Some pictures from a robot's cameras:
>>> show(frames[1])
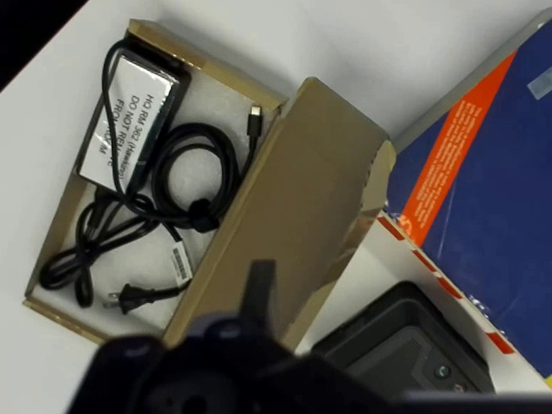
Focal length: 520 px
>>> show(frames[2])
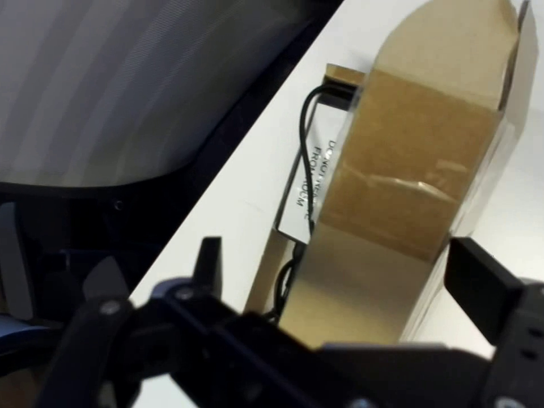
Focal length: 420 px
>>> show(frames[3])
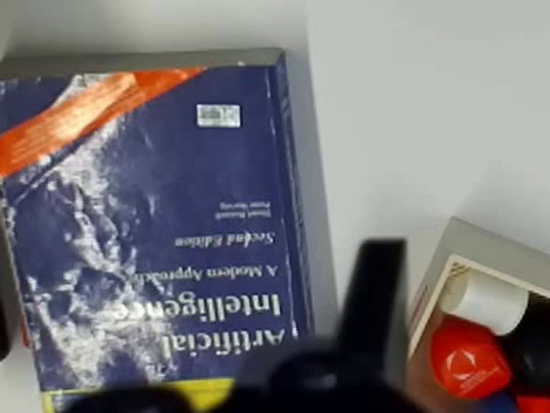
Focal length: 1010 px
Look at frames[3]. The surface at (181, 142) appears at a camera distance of 65.9cm.
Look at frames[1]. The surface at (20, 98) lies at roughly 45.8cm from the camera.
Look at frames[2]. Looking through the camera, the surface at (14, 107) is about 46.3cm away.
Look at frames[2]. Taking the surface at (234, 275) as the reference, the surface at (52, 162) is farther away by 13.5cm.
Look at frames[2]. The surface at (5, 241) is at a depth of 81.4cm.
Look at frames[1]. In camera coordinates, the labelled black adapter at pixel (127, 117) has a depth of 39.7cm.
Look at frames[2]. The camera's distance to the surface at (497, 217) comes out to 28.0cm.
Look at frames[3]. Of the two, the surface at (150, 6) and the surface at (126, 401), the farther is the surface at (150, 6).
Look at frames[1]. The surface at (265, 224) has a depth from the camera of 36.9cm.
